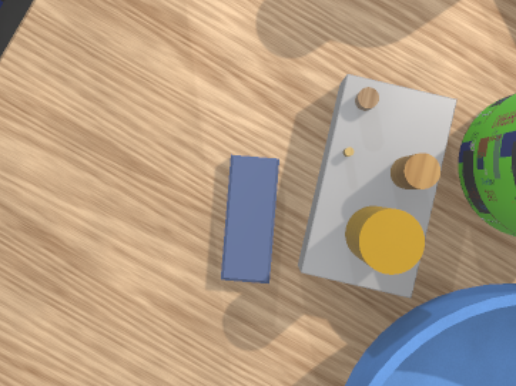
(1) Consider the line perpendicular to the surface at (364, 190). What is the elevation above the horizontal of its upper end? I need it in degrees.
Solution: ~90 degrees
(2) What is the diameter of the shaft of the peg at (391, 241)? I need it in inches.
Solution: ~1 in
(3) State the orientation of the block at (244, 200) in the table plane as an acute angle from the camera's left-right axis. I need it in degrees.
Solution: ~85 degrees
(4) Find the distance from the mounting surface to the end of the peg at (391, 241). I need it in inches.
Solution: ~2 in
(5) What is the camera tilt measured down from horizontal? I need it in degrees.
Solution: ~90 degrees
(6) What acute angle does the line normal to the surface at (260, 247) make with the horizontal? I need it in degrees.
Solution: ~90 degrees
